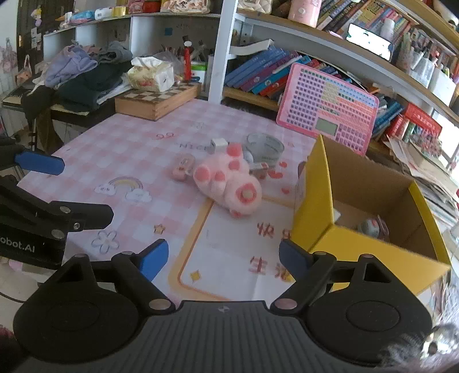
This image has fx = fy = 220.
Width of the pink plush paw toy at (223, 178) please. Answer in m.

I'd say 0.068 m.

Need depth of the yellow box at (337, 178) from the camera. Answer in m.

I'd estimate 0.369 m.

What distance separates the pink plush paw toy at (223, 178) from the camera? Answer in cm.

29.9 cm from the camera.

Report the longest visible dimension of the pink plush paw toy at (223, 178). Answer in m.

I make the pink plush paw toy at (223, 178) about 0.101 m.

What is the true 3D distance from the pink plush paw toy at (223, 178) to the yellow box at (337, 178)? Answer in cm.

Roughly 22.9 cm in a straight line.

